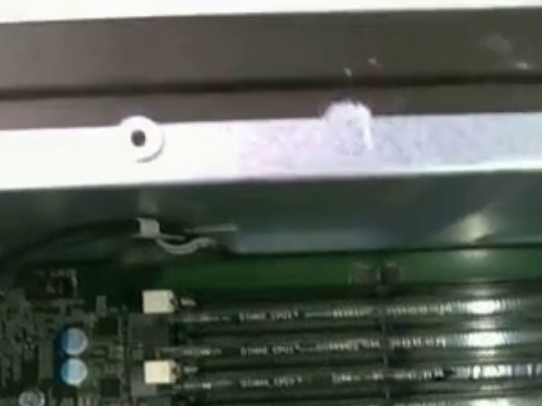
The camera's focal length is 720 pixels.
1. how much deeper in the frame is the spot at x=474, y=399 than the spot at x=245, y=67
14.4 centimeters.
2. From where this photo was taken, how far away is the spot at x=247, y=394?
22.0 centimeters.
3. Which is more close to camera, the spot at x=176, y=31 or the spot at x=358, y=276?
The spot at x=176, y=31.
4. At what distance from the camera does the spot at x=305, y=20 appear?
8.2 centimeters.
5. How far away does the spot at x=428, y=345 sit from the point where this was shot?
22.7 centimeters.
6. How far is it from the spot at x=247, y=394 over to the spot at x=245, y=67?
15.8 centimeters.
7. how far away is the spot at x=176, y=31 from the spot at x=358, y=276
16.0 centimeters.
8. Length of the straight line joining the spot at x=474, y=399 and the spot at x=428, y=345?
2.2 centimeters.
